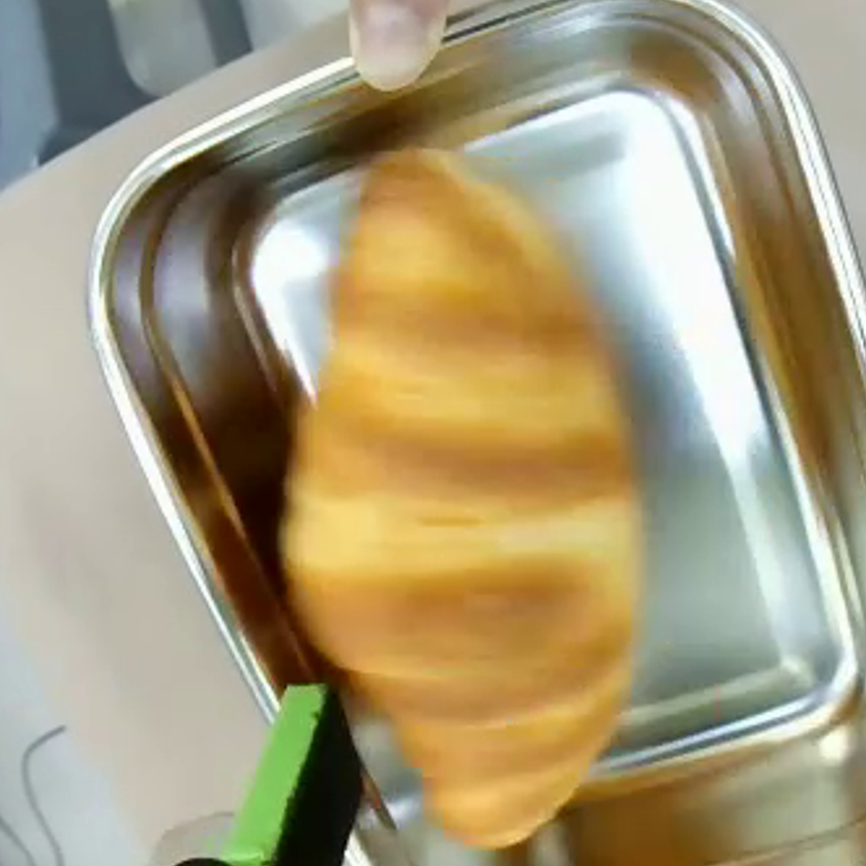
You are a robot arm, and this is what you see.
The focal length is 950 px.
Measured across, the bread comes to 6.3 centimeters.
